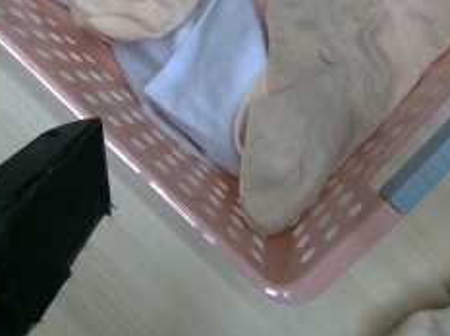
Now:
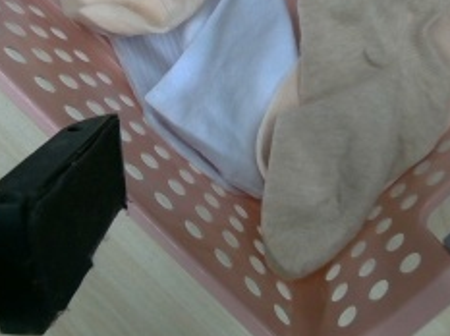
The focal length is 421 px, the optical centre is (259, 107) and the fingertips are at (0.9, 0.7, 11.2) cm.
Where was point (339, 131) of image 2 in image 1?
[301, 115]
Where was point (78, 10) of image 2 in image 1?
[86, 20]
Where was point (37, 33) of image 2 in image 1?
[54, 39]
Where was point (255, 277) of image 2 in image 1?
[235, 228]
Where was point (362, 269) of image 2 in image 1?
[320, 222]
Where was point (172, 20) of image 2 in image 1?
[165, 27]
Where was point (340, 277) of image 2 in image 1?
[304, 231]
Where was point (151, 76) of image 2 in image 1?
[146, 74]
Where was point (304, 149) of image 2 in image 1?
[273, 130]
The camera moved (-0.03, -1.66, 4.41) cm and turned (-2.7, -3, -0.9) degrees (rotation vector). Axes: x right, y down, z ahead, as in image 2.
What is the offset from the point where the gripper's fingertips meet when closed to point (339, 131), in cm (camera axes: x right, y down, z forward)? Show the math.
Match in image 1: (301, 115)
Lens distortion: small
Without the rotation = (301, 115) rotated by (2.7, 3, 0.9) degrees = (323, 96)
Shift in y = 96 − 131 = -35 px
Pixels from centre = 96 − 107 = -11 px
Depth = (focal length × move down − pixels from centre × move ahead) / shift = (421 × (-1.66) − (-11) × 4.41) / (-35) = (-698.86 − (-48.51)) / (-35) = -650.35 / (-35) = 18.6 cm
Right of the camera = (x − centre x) × depth / focal length = (339 − 259) × 18.6 / 421 = 3.5 cm
Down from the camera = (y − centre y) × depth / focal length = (131 − 107) × 18.6 / 421 = 1.1 cm
From the fingertips = (right, down, depth) − fingertips = (3.5, 1.1, 18.6) − (0.9, 0.7, 11.2) = (2.6, 0.4, 7.4) cm
Is that point where the fingertips would close? no
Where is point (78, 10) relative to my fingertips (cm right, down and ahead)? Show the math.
Match in image 1: (86, 20)
Lens distortion: small
Without the rotation = (86, 20) rotated by (2.7, 3, 0.9) degrees = (111, -1)
Shift in x = 111 − 78 = 33 px
Pixels from centre = 111 − 259 = -148 px
Depth = (focal length × move right − pixels from centre × move ahead) / shift = (421 × (-0.03) − (-148) × 4.41) / 33 = (-12.63 − (-652.68)) / 33 = 640.05 / 33 = 19.4 cm
Right of the camera = (x − centre x) × depth / focal length = (78 − 259) × 19.4 / 421 = -8.3 cm
Down from the camera = (y − centre y) × depth / focal length = (10 − 107) × 19.4 / 421 = -4.5 cm
From the fingertips = (right, down, depth) − fingertips = (-8.3, -4.5, 19.4) − (0.9, 0.7, 11.2) = (-9.2, -5.2, 8.2) cm
Is that point where the fingertips would close? no
